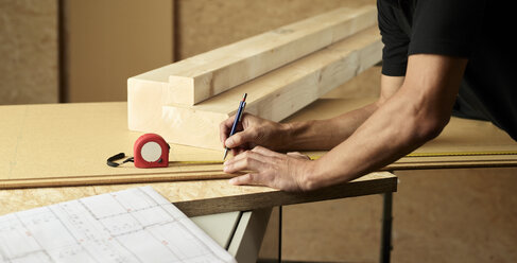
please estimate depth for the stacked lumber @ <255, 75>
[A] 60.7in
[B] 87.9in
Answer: B
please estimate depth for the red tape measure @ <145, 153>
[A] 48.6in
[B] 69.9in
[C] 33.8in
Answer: B
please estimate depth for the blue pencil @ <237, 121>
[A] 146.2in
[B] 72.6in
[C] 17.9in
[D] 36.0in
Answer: B
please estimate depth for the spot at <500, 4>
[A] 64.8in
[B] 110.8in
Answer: A
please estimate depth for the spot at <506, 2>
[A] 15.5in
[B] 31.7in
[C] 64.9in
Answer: C
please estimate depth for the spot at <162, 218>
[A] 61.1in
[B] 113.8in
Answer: A
